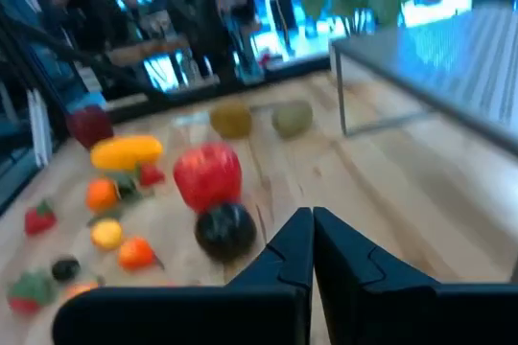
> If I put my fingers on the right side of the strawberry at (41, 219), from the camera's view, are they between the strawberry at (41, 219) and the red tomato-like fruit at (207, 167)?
Yes.
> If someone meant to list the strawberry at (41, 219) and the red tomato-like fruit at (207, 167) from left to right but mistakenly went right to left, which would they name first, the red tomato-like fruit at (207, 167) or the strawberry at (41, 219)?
The red tomato-like fruit.
